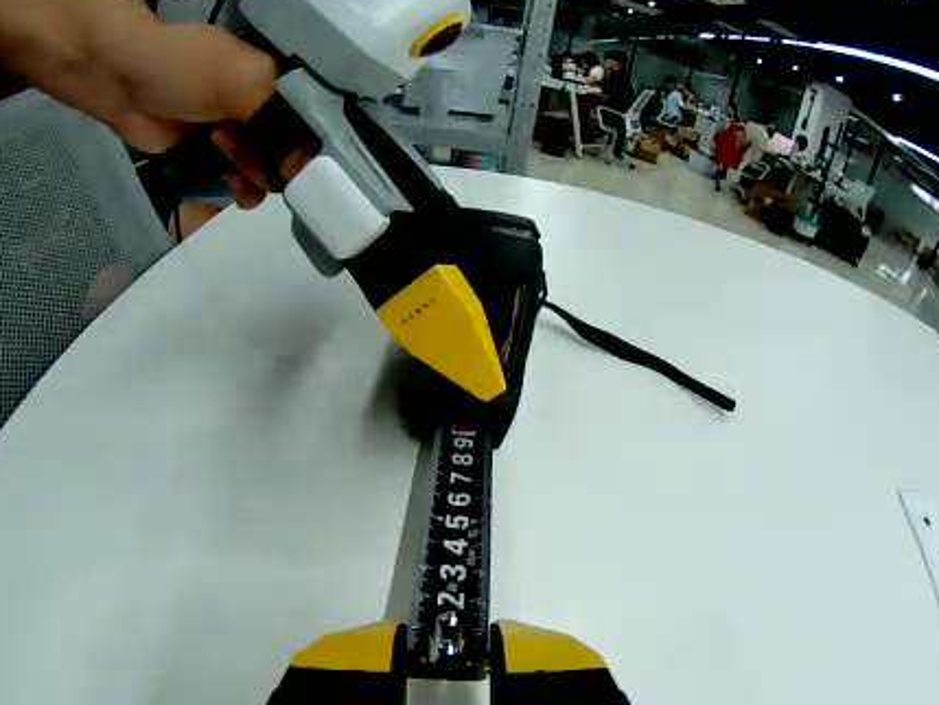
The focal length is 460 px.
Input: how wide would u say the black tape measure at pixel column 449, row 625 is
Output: About 20 mm.
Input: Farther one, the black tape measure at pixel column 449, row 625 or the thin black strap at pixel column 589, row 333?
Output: The thin black strap.
